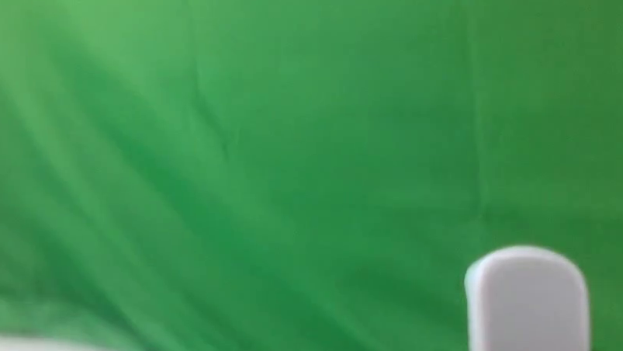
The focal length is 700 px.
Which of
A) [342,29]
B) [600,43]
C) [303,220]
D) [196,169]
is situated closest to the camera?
[600,43]

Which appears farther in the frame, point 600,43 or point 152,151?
point 152,151

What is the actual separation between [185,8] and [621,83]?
0.267 meters

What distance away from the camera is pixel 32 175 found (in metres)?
0.584

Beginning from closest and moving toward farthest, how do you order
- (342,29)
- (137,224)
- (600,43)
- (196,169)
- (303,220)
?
1. (600,43)
2. (342,29)
3. (303,220)
4. (196,169)
5. (137,224)

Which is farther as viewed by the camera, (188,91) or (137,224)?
(137,224)

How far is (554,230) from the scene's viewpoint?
0.377 meters

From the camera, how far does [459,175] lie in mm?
397

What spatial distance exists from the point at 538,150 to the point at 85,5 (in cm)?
33.5

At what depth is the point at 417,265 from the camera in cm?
41.8

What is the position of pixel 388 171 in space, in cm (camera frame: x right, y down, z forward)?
(4.5, -0.2, 41.7)

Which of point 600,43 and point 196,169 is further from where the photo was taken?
point 196,169

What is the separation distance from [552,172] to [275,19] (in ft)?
0.604

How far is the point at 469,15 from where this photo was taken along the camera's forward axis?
0.378 metres

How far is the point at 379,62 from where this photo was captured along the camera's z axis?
407mm

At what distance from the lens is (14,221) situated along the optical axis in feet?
1.998

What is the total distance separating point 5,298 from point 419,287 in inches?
14.92

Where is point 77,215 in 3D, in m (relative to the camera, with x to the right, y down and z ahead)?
(-0.192, 0.033, 0.566)

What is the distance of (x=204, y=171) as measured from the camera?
0.486 m

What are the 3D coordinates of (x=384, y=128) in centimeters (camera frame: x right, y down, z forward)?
(4.2, -2.7, 41.3)

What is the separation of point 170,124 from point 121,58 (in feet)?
0.205

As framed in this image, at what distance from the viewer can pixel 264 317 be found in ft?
1.583
